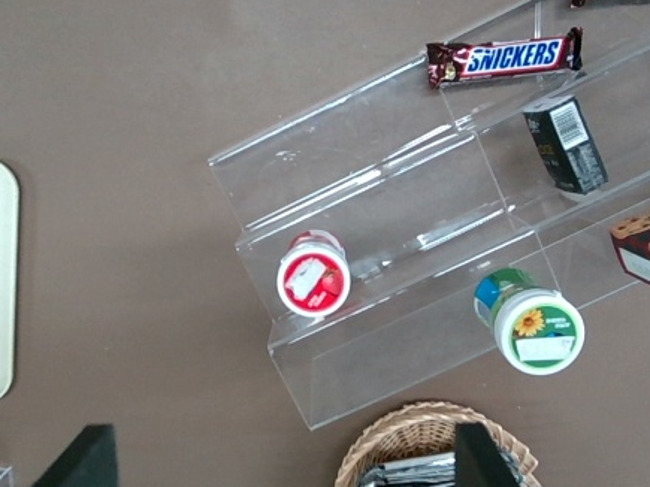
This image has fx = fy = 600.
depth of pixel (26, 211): 22.8 in.
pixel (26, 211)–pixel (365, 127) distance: 13.3 in.
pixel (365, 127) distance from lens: 21.7 in.
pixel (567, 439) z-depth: 24.1 in.
